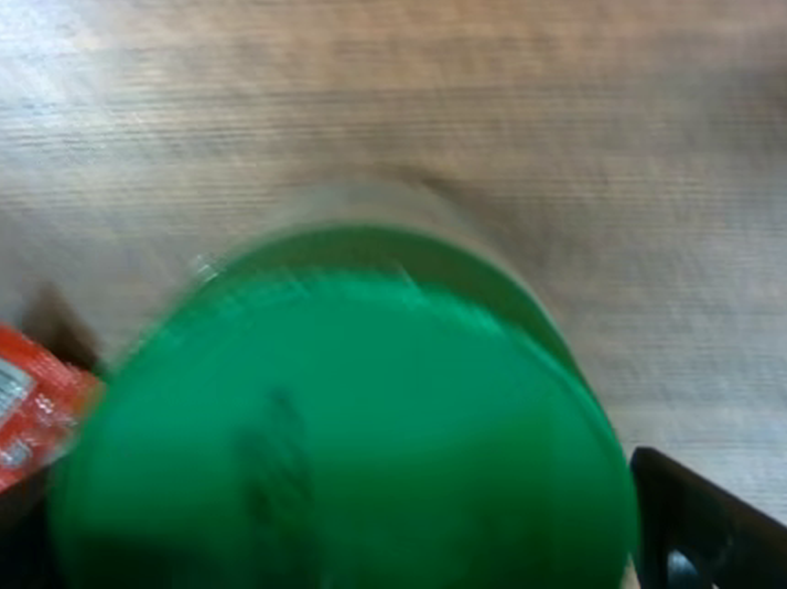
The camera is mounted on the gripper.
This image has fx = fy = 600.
Question: Estimate the straight-line distance from the gripper tips to the green-lidded jar.
Answer: roughly 1.3 in

